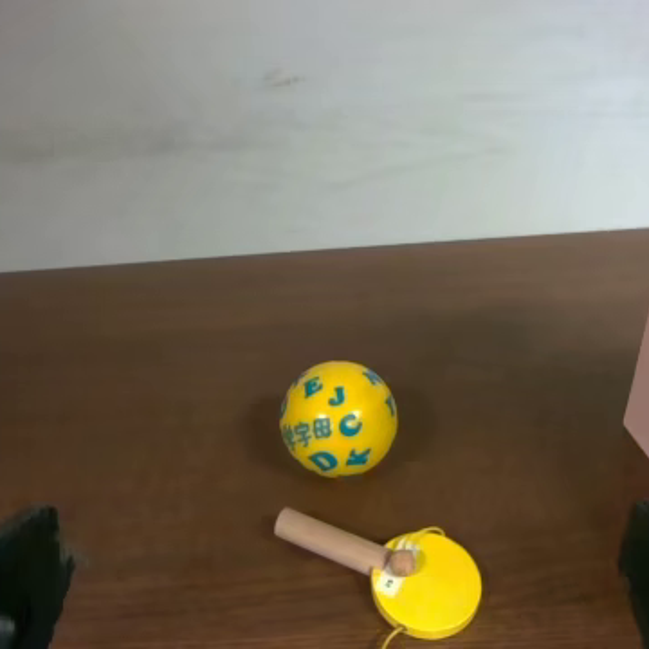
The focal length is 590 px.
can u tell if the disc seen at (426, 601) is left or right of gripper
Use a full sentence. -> For alignment with the disc seen at (426, 601), the direction of travel is right.
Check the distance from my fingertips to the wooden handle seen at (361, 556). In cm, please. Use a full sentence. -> The distance separating the wooden handle seen at (361, 556) from the fingertips is 19.5 cm.
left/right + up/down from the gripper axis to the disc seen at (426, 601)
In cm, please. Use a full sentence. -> The alignment correction needed for the disc seen at (426, 601) in the tool frame is 3.5 cm to the right and 14.9 cm down.
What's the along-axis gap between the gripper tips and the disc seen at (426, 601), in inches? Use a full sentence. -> Counting only the direction the gripper points, the disc seen at (426, 601) is ahead of the jaw tips by 4.2 in.
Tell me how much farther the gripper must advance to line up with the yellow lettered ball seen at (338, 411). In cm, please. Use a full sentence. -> The fingertips would come level with the yellow lettered ball seen at (338, 411) after a forward move of 18.1 cm.
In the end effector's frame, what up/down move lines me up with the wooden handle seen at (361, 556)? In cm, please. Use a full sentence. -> The up/down offset of the wooden handle seen at (361, 556) from the tool axis, in the gripper's frame, is 14.6 cm down.
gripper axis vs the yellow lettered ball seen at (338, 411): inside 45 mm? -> No.
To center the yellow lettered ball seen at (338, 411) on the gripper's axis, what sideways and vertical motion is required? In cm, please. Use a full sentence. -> The in-plane displacement from the gripper axis to the yellow lettered ball seen at (338, 411) amounts to 0.5 cm to the left and 10.1 cm down.
